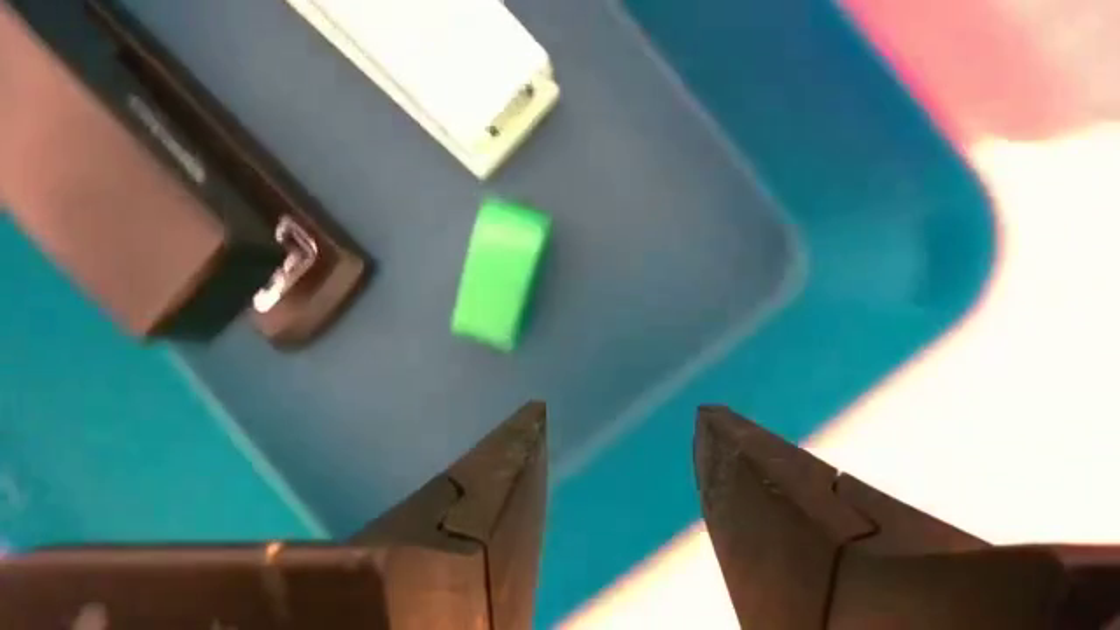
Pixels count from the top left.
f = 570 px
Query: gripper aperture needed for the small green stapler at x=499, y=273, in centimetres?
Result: 1.9
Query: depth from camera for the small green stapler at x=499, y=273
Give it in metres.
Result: 0.147
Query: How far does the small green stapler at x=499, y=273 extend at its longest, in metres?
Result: 0.038
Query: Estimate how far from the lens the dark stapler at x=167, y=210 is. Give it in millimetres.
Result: 113
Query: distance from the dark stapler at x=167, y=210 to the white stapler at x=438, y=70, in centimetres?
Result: 6.4
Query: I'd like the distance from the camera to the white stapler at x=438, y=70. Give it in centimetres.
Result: 12.8
